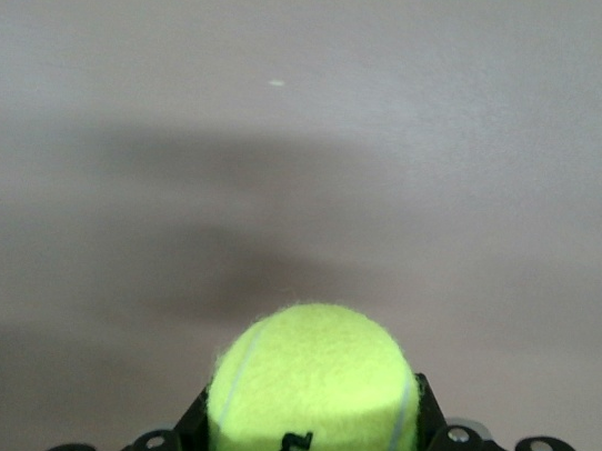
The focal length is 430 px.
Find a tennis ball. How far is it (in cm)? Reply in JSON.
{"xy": [313, 404], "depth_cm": 10.8}
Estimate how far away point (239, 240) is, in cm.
29.0
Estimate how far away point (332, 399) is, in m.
0.11
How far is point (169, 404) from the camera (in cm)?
31.3
